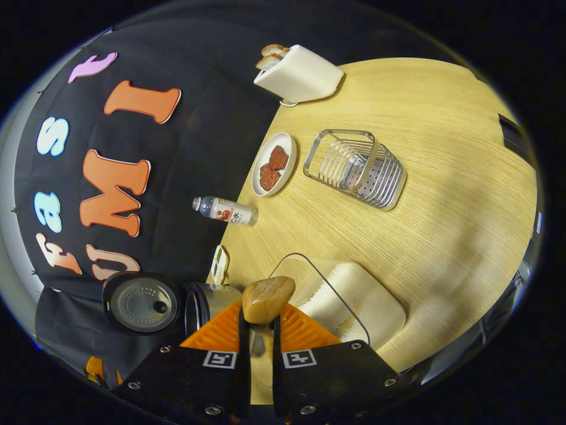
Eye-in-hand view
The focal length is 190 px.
[INFO] range to the small bottle located at (x=226, y=211): 49 cm
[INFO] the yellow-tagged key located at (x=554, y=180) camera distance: not in frame
